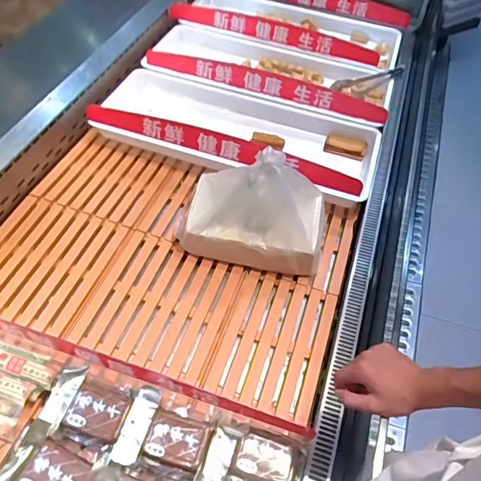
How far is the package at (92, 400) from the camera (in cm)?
76.2
